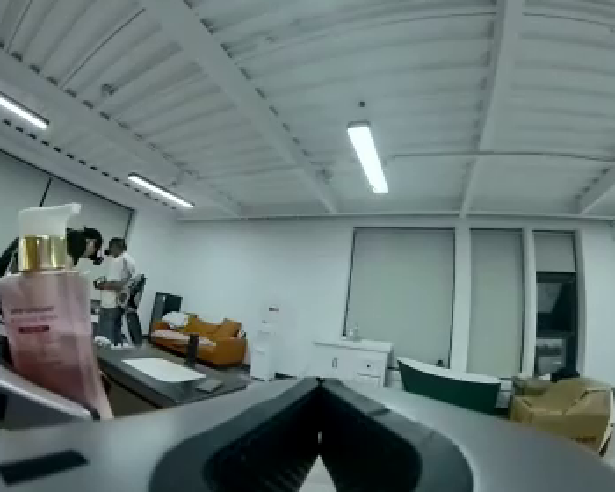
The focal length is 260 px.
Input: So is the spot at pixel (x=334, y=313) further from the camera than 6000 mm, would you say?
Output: No
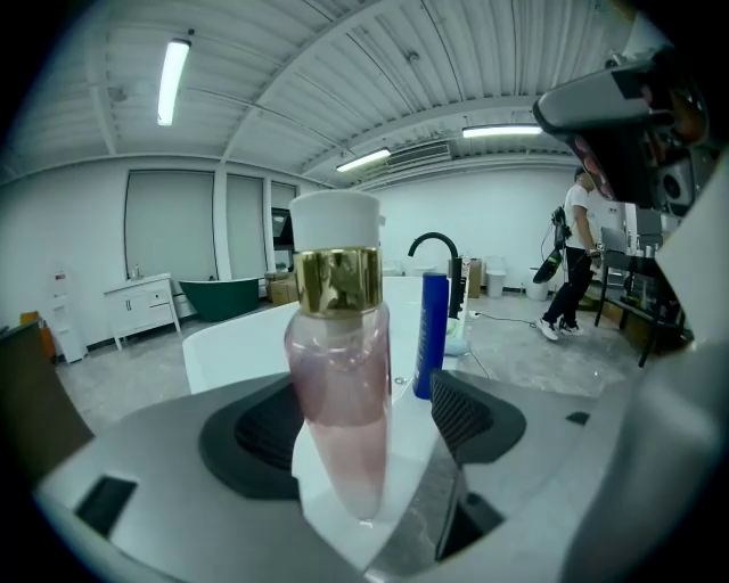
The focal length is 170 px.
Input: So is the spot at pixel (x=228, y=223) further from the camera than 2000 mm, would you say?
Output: Yes
